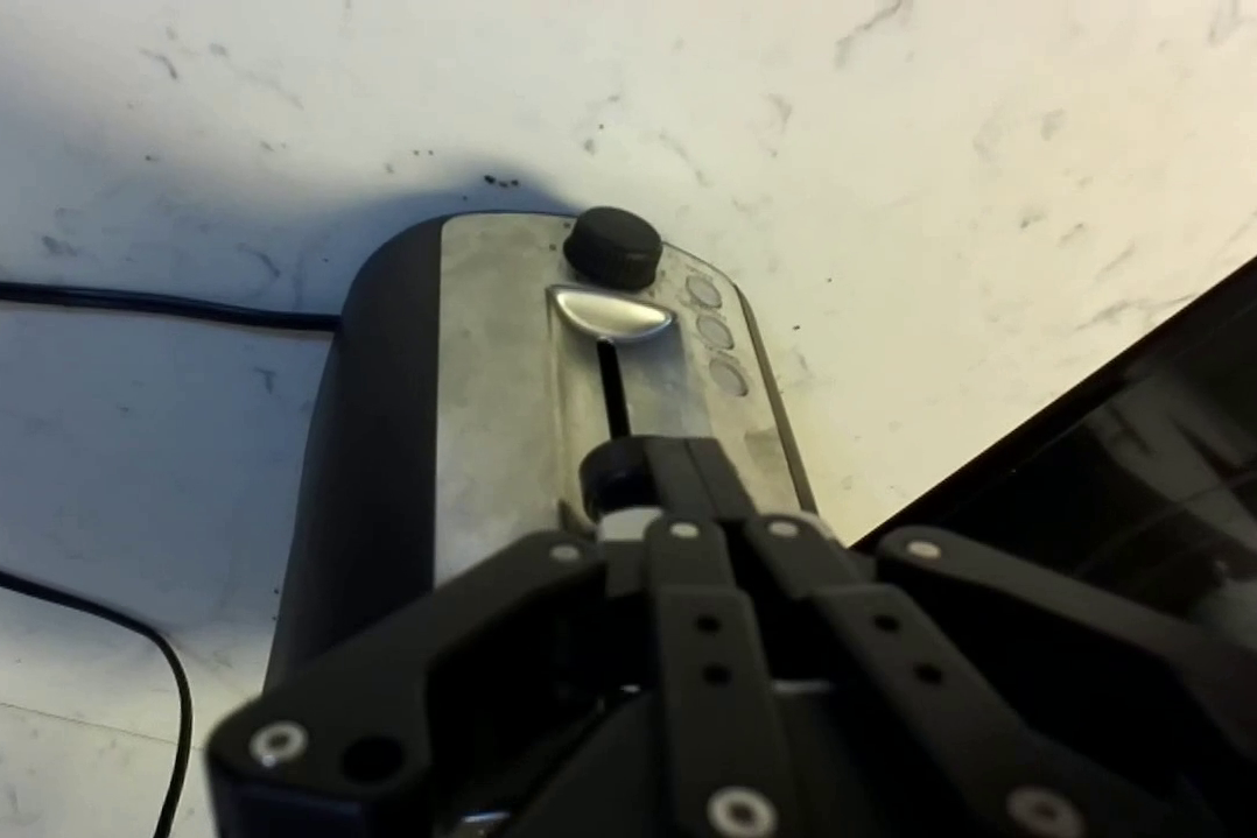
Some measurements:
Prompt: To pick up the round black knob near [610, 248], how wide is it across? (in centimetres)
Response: 3 centimetres or so.

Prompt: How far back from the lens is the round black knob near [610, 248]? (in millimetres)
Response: It's roughly 245 millimetres from the lens.

